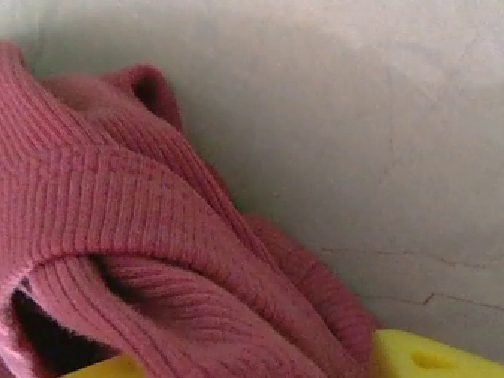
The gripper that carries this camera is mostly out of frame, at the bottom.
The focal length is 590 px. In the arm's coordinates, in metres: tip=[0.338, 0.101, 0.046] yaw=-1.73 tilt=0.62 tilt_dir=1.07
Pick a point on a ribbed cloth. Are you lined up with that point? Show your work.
Ribbed cloth: at (11, 221)
Spot straight below the gripper: (388, 270)
Offset right in the image ≈ -0.033 m
Offset up in the image ≈ 0.025 m
Image right, in the arm's axes = (cos(yaw), sin(yaw)) = (cos(-1.73), sin(-1.73)) = (-0.159, -0.987)
Image up, in the arm's axes = (-sin(yaw), cos(yaw)) = (0.987, -0.159)
Move = offset right * image right + offset up * image up = -0.033 * (-0.159, -0.987) + 0.025 * (0.987, -0.159) = (0.030, 0.029) m
Goal = tip + move = (0.338, 0.101) + (0.030, 0.029) = (0.368, 0.130) m
Distance to move = sqrt(0.030^2 + 0.029^2) = 0.042 m
Lined up (within 0.02 m)? 0.042 >= 0.02, so no
